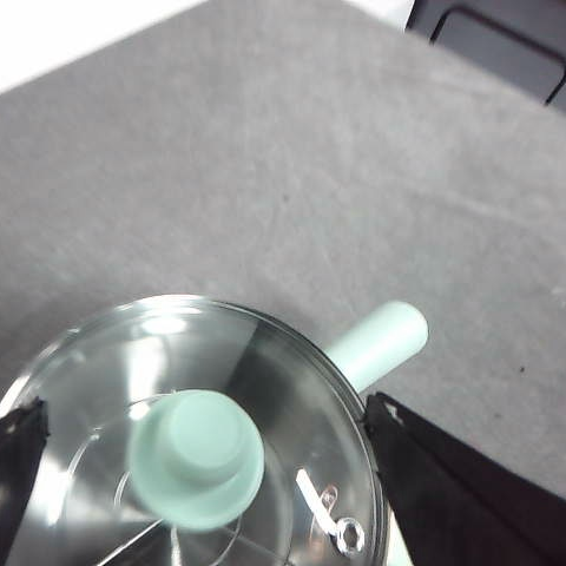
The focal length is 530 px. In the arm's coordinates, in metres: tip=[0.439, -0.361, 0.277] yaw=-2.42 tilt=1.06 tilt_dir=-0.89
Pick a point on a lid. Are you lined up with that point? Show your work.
Lid: pixel (124, 374)
Going straight down, the gripper lands at: (195, 513)
Offset right in the picture ~ -0.031 m
Offset up in the picture ~ 0.070 m
Picture right, in the arm's axes = (cos(yaw), sin(yaw)) = (cos(-2.42), sin(-2.42)) = (-0.751, -0.661)
Picture up, in the arm's axes = (-sin(yaw), cos(yaw)) = (0.661, -0.751)
Move = offset right * picture right + offset up * picture up = -0.031 * (-0.751, -0.661) + 0.070 * (0.661, -0.751) = (0.070, -0.032) m
New position = tip + move = (0.439, -0.361) + (0.070, -0.032) = (0.509, -0.393) m
Length of the move = sqrt(0.070**2 + (-0.032)**2) = 0.077 m
Lined up (within 0.02 m)? 0.077 >= 0.02, so no
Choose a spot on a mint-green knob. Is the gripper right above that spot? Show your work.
Mint-green knob: pixel (195, 448)
Going straight down, the gripper lands at: (195, 513)
Offset right in the picture ~ -0.001 m
Offset up in the picture ~ 0.016 m
Picture right, in the arm's axes = (cos(yaw), sin(yaw)) = (cos(-2.42), sin(-2.42)) = (-0.751, -0.661)
Picture up, in the arm's axes = (-sin(yaw), cos(yaw)) = (0.661, -0.751)
Move = offset right * picture right + offset up * picture up = -0.001 * (-0.751, -0.661) + 0.016 * (0.661, -0.751) = (0.011, -0.011) m
New position = tip + move = (0.439, -0.361) + (0.011, -0.011) = (0.450, -0.372) m
Length of the move = sqrt(0.011**2 + (-0.011)**2) = 0.016 m
Lined up (within 0.02 m)? 0.016 < 0.02, so yes
